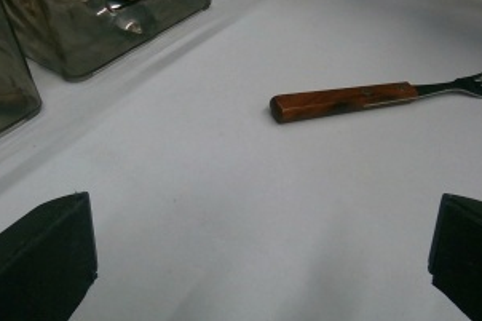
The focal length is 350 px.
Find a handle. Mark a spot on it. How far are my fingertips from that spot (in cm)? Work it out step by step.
Where the fingertips would meet: at (261, 205), depth: about 11.4 cm
Handle: at (307, 106), depth: about 20.1 cm
Ahead = object depth - fingertip depth = 20.1 - 11.4 = 8.7 cm
Right of the fingertips: about 3.4 cm
Down from the fingertips: about -5.2 cm
Straight-line distance = sqrt(ahead^2 + right^2 + down^2) = sqrt(8.7^2 + 3.4^2 + (-5.2)^2) = 10.7 cm
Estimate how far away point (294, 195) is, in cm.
17.1
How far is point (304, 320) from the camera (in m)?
0.13
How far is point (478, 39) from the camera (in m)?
0.30
